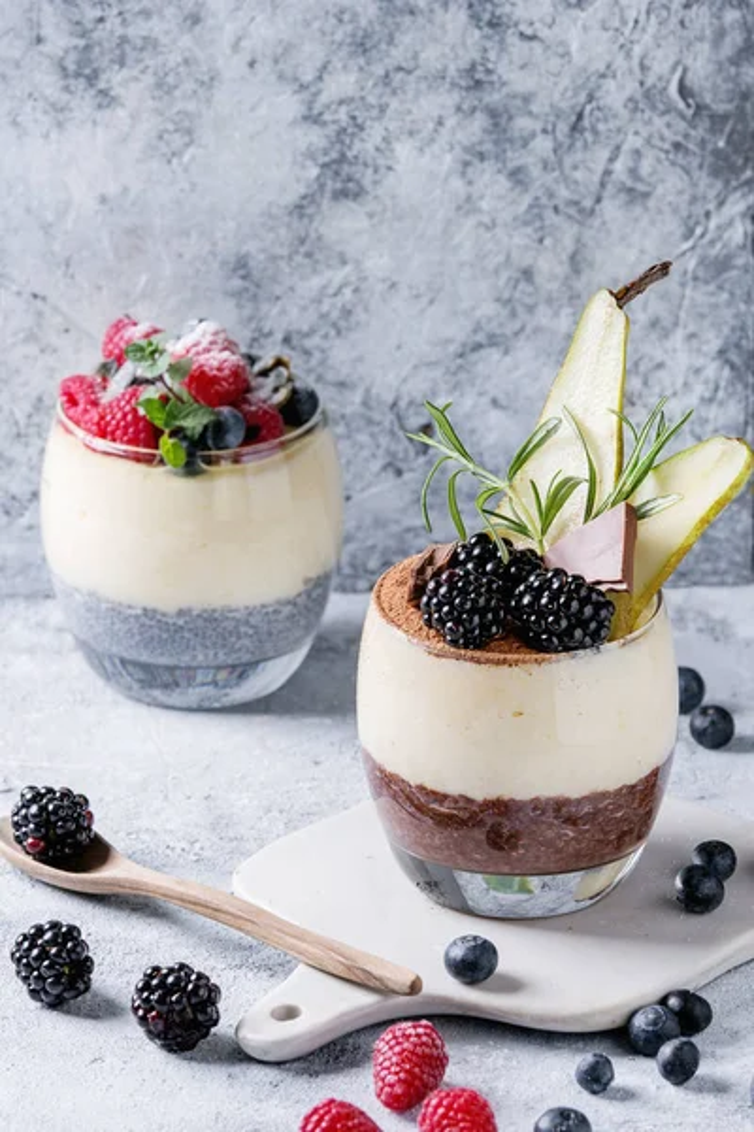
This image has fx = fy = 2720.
The blackberry at pixel x=560, y=612 measures 2.0 centimetres across.
Depth-wise, of the glass of layered dessert at pixel x=189, y=516 and the clear drinking glass at pixel x=517, y=761, the nearer is the clear drinking glass.
By my estimate, the white custard layer at pixel x=517, y=714 is 69.8 centimetres from the camera.
The estimate for the length of the white custard layer at pixel x=517, y=714 is 8.2 centimetres.
From the image, the width of the glass of layered dessert at pixel x=189, y=516 is estimated at 9.2 centimetres.
